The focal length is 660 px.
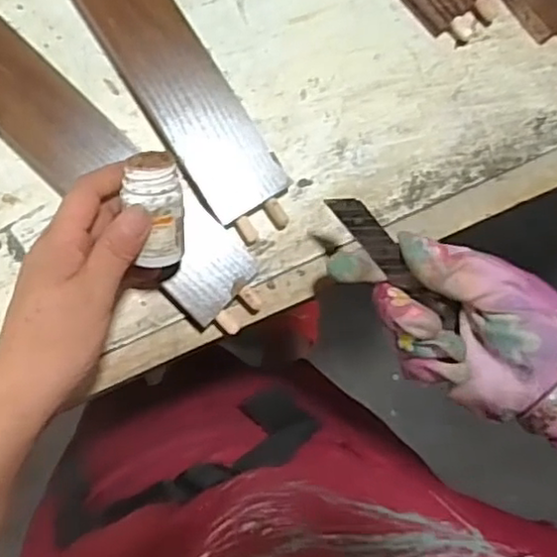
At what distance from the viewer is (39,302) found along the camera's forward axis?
0.993 ft

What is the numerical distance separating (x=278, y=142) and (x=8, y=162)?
169 millimetres

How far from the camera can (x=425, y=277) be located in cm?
36.0

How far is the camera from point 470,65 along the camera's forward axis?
0.440 metres

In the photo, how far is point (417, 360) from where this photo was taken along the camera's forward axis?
372mm

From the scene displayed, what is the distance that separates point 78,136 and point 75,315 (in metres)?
0.129

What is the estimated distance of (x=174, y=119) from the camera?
0.389m

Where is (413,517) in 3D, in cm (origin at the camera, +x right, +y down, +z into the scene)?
(4.7, 8.7, 25.4)

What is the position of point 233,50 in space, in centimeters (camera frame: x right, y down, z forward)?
(-3.0, -14.6, 41.3)

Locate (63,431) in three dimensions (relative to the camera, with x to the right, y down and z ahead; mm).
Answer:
(-300, 211, 883)

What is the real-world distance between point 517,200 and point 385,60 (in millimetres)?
122

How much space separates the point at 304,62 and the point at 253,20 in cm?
4.3

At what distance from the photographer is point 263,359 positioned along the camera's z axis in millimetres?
1312

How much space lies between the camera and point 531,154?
44.4cm

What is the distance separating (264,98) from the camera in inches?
16.28

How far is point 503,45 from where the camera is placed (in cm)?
44.7

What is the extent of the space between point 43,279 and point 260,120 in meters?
0.177
